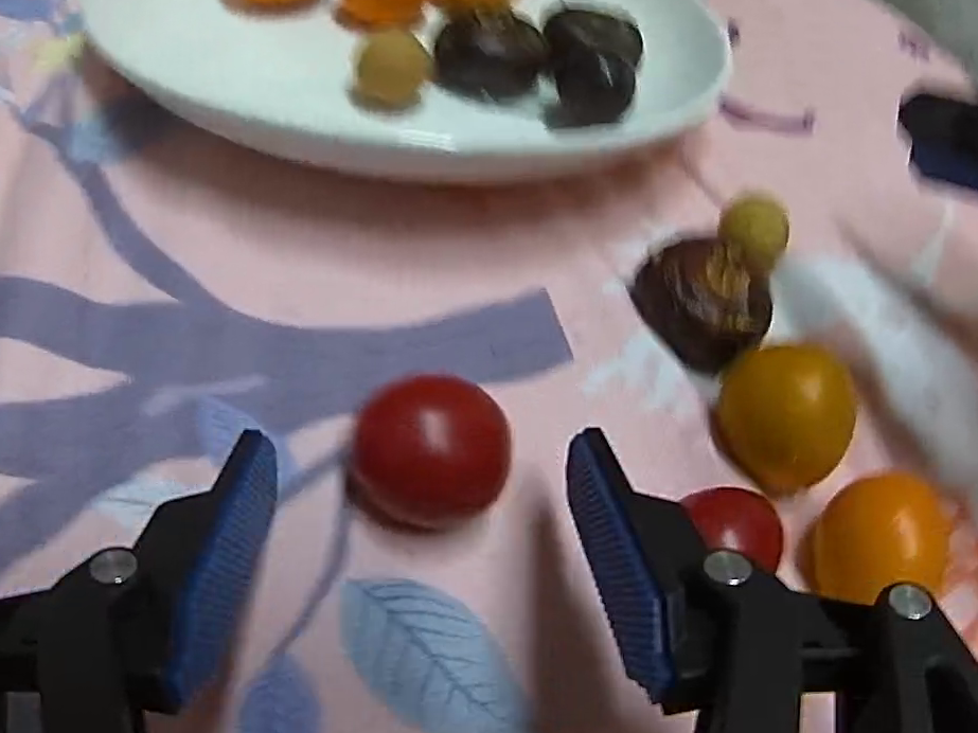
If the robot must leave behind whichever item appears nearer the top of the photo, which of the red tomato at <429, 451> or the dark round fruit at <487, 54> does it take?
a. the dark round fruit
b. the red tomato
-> b
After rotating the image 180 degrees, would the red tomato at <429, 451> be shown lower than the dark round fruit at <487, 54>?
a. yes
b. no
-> b
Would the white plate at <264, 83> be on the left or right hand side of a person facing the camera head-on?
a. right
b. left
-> a
